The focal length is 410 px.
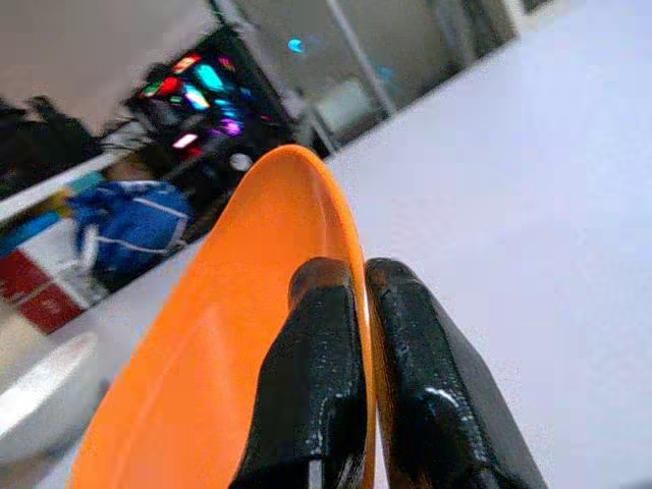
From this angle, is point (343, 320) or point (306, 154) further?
point (306, 154)

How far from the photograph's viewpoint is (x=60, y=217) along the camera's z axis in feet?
3.24

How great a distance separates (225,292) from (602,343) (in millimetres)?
159

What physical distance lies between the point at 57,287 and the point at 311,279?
1046 millimetres

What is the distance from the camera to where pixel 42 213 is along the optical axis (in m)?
0.97

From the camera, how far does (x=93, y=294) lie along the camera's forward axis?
3.146 ft

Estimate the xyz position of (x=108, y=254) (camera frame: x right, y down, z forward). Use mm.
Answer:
(-494, 31, 936)

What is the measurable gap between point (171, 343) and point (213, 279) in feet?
0.14

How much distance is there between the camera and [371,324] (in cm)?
7.8

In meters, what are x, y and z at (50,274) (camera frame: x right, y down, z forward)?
(-0.625, 0.077, 0.934)

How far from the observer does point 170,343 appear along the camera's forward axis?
0.21m

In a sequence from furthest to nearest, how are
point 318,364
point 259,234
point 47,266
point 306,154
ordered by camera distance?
point 47,266 > point 259,234 > point 306,154 > point 318,364

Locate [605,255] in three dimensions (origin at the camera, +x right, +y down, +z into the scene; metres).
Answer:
(0.132, 0.007, 0.195)

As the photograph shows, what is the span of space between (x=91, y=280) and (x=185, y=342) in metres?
0.88

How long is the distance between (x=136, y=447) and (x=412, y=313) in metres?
0.19

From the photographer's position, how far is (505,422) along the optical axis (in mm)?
60

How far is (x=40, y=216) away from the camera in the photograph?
3.182ft

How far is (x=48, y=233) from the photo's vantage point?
921 millimetres

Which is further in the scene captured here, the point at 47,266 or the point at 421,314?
the point at 47,266

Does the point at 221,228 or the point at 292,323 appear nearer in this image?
the point at 292,323

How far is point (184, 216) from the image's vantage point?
38.77 inches

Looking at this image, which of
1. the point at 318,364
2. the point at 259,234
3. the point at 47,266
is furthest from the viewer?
the point at 47,266

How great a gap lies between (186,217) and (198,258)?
0.82m
